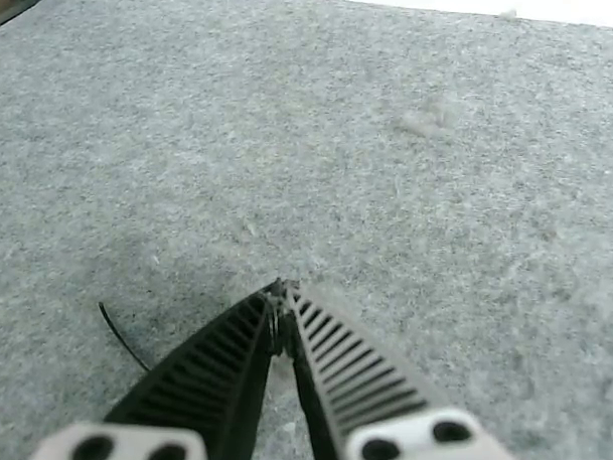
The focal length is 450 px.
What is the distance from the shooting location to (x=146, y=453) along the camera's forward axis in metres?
0.07

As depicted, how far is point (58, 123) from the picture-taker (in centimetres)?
33.7

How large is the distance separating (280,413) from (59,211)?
0.19 metres

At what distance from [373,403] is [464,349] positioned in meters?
0.14

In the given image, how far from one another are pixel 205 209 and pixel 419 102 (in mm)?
170

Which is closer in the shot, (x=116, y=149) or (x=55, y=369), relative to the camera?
(x=55, y=369)

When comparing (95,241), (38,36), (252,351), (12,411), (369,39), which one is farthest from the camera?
(38,36)

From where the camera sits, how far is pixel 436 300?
0.22 m

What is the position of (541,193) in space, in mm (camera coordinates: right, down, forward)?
(135, -21, 261)

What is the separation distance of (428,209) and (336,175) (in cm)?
6.0

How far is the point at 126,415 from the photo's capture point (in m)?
0.08

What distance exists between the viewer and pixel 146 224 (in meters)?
0.27

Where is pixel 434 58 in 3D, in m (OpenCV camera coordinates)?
(0.100, -0.134, 0.357)

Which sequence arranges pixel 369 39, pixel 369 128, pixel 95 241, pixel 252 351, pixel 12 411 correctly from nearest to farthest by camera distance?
pixel 252 351 < pixel 12 411 < pixel 95 241 < pixel 369 128 < pixel 369 39

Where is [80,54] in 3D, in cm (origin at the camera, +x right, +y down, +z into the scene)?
(-19.9, -15.4, 40.0)

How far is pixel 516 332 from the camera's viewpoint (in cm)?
20.9

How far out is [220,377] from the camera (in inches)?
3.71

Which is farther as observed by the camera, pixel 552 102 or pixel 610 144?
pixel 552 102

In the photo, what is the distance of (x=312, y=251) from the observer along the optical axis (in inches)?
9.69

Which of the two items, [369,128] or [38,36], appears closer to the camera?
[369,128]

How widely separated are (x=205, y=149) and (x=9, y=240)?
5.05 inches

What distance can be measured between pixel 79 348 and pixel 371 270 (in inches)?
5.85

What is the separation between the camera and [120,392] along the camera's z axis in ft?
0.67
